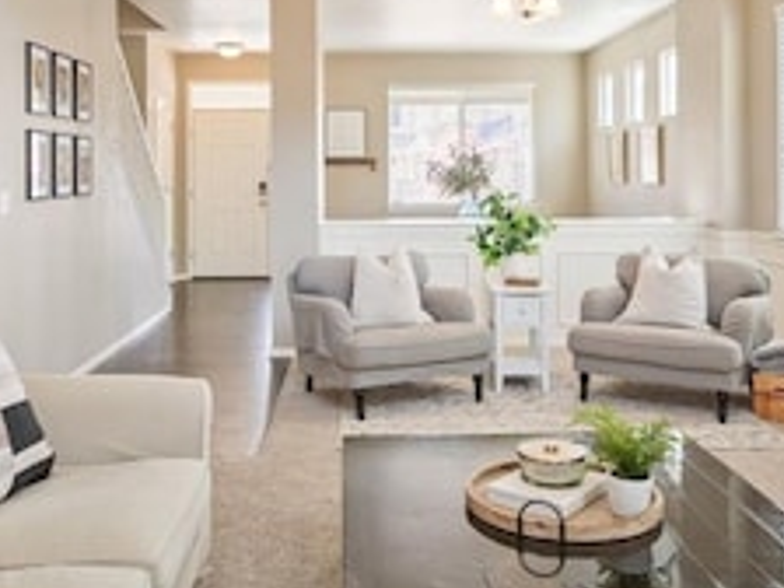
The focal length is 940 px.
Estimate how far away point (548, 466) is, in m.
2.471
